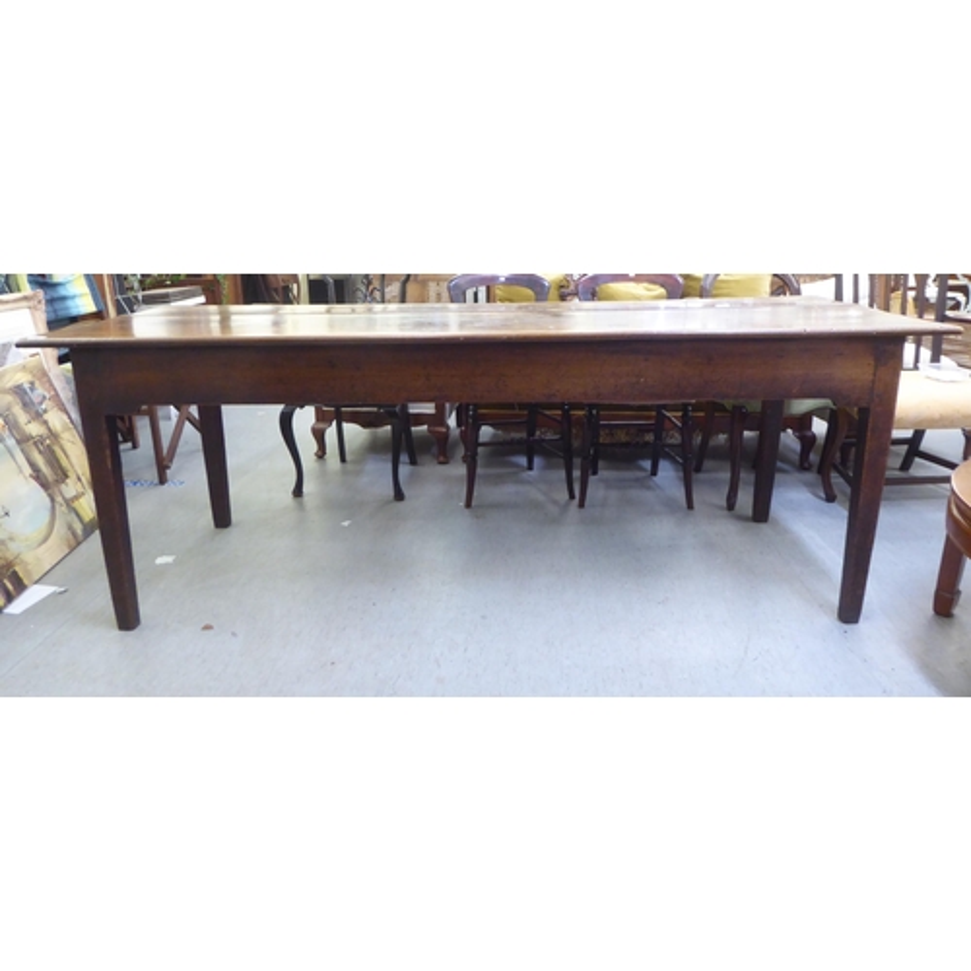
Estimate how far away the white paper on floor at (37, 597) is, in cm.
224.0
